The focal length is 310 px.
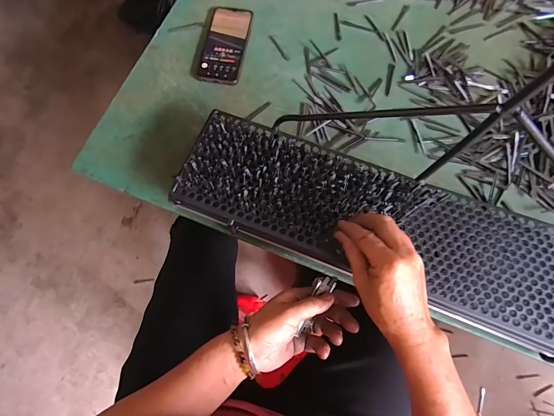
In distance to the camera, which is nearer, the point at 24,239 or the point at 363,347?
the point at 363,347

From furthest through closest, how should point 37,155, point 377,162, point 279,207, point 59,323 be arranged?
point 37,155
point 59,323
point 377,162
point 279,207

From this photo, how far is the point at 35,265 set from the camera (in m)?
1.05

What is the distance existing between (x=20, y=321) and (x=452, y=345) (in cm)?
139.6

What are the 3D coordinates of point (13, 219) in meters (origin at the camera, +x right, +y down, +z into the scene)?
(-0.927, 0.042, 1.055)

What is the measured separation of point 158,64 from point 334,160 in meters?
0.37

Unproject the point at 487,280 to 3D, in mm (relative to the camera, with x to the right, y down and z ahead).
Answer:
(248, 86, 382)

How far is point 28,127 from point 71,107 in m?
0.22

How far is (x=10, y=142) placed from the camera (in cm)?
124.6

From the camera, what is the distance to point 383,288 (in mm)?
292

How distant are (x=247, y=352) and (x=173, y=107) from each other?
40.2 centimetres

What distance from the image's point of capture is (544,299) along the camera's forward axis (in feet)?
1.24

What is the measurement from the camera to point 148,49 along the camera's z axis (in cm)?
55.6

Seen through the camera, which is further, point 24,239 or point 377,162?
point 24,239

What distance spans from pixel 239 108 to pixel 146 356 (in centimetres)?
42.3

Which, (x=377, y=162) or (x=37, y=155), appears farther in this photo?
(x=37, y=155)

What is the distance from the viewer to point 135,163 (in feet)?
1.61

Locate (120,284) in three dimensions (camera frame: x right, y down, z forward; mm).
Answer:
(-533, 260, 1035)

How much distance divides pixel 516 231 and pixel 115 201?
1117mm

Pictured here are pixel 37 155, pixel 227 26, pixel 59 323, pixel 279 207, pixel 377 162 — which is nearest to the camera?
pixel 279 207

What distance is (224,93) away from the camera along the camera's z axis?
0.54 m

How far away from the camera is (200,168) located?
40.6cm

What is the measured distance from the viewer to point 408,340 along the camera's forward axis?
0.947ft
